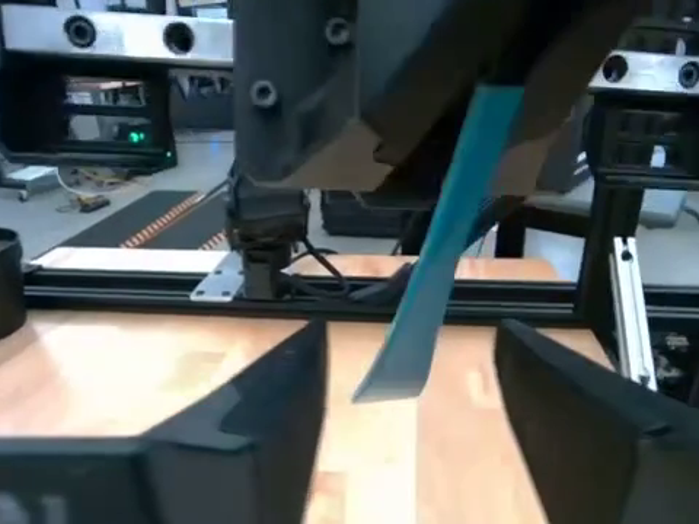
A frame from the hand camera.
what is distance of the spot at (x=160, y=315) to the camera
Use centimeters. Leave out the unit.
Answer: 55.5
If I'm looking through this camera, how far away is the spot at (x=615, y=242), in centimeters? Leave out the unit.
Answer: 45.0
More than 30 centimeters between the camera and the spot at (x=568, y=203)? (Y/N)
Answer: Y
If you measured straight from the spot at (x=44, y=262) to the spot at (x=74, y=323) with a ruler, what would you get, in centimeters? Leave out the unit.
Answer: 21.7
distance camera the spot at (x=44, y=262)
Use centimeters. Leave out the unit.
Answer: 69.8
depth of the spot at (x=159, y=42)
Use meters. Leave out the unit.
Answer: 0.111
